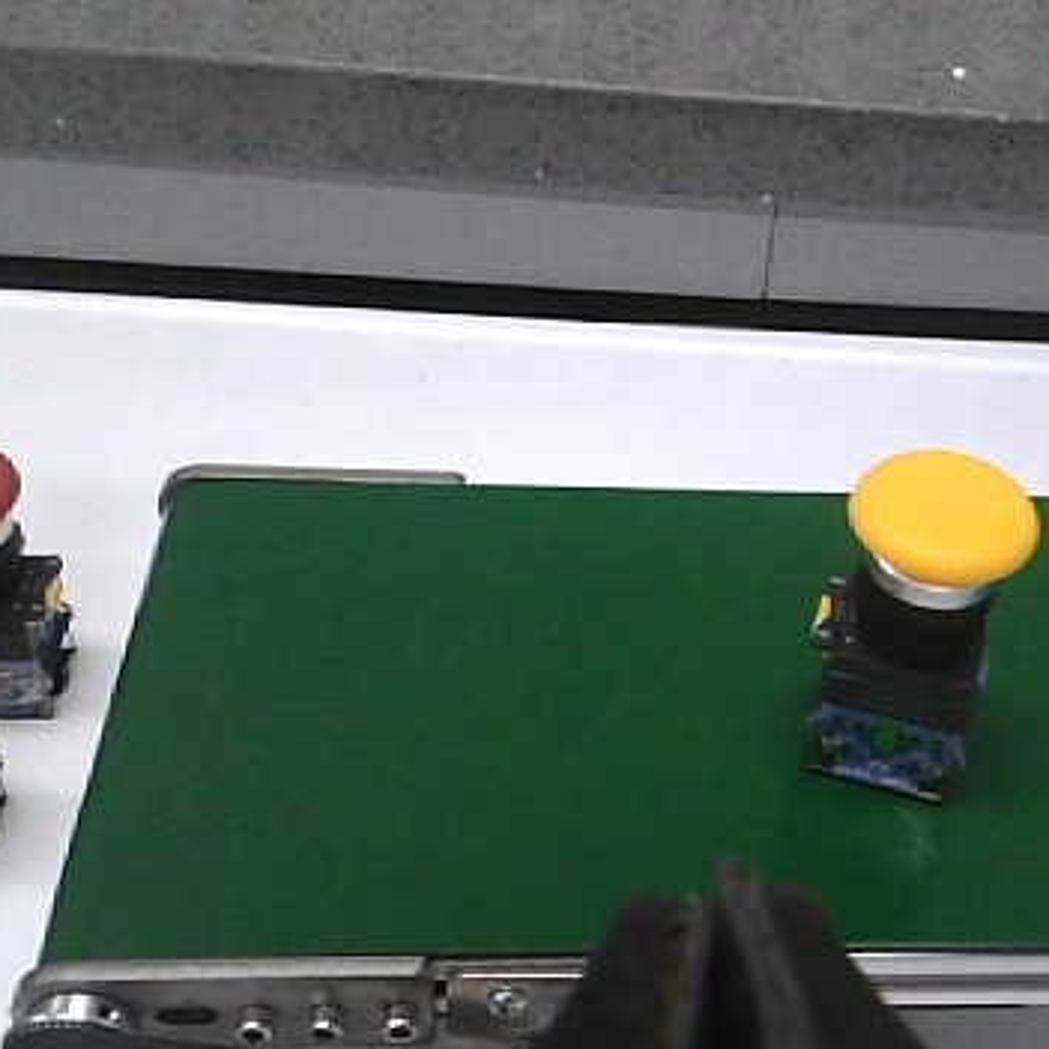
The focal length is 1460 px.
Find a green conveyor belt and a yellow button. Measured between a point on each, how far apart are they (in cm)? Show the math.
Green conveyor belt: pixel (425, 718), depth ≈ 34.2 cm
Yellow button: pixel (945, 515), depth ≈ 29.3 cm
Difference across the image ≈ 12.1 cm
Depth difference = 34.2 − 29.3 = 4.9 cm
Distance = √(difference across the image² + depth difference²) = √(12.1² + 4.9²) = 13.1 cm
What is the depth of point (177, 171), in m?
0.532
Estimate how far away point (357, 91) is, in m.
0.508
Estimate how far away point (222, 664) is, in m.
0.348
